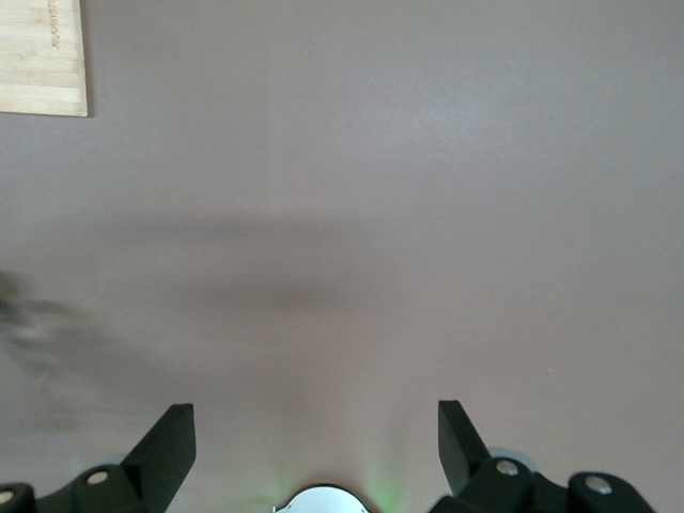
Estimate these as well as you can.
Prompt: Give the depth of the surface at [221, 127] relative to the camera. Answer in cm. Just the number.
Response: 57.9

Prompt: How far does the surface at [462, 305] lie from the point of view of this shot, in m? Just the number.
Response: 0.615

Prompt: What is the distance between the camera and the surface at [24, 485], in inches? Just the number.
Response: 4.0

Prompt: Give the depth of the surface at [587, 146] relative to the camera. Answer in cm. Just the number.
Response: 55.8

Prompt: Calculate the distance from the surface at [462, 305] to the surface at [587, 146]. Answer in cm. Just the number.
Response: 27.6

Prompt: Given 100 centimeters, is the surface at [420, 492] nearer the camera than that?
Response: Yes.

